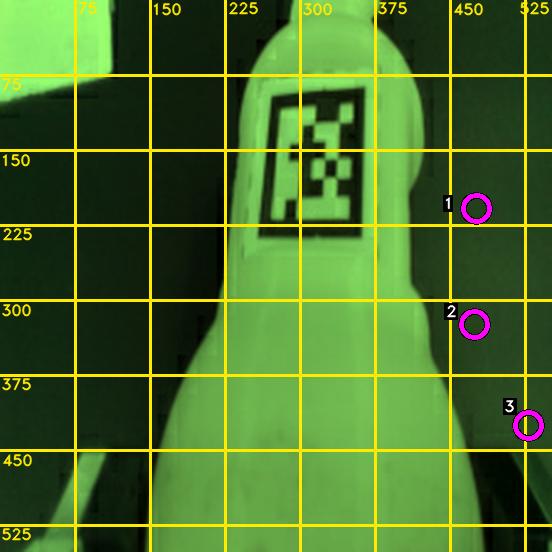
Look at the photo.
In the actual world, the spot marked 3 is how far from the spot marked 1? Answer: ~4.0cm
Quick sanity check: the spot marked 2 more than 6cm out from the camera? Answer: yes
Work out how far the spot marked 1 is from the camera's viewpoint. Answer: ~12.8cm
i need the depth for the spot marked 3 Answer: ~11.6cm
